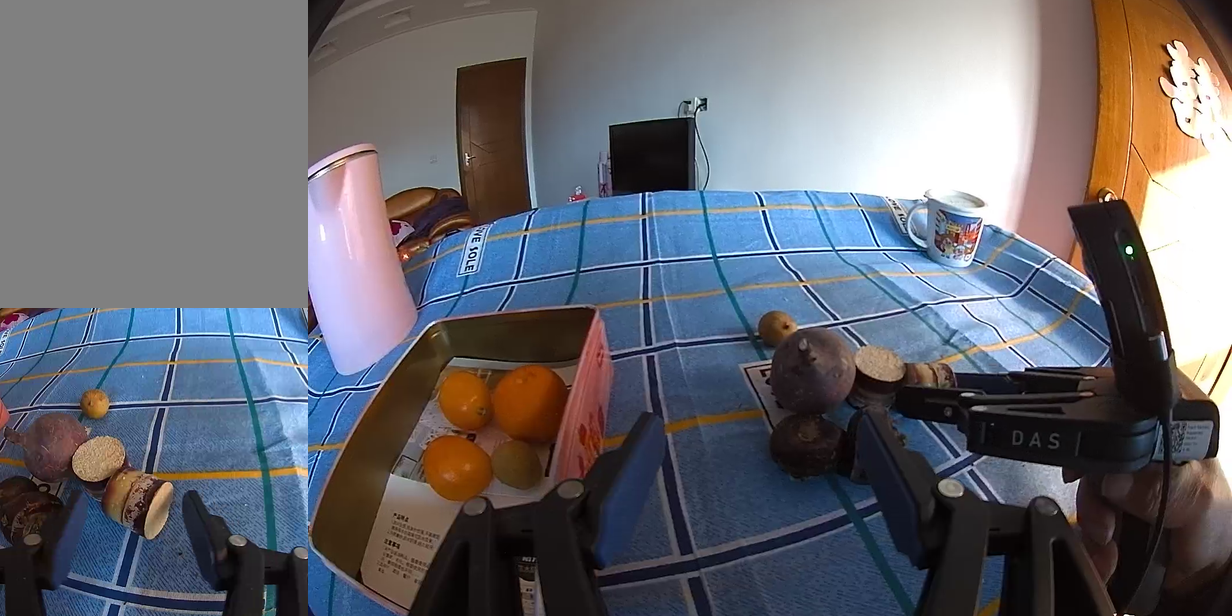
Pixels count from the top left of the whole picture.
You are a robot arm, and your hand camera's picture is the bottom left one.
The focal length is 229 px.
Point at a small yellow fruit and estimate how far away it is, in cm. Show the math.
Pixel: (95, 403)
Opposite edges: (94, 388), (94, 419)
Apparent span = 419 - 388 = 31 px
Physical span: about 2.7 cm
Distance from the camera = focal length * physical span / apparent span = 229 * 2.7 / 31 = 19.9 cm
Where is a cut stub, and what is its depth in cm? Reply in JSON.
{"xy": [140, 507], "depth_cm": 10.5}
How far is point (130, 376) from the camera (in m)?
0.250
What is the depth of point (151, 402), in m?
0.209
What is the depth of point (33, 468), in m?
0.140
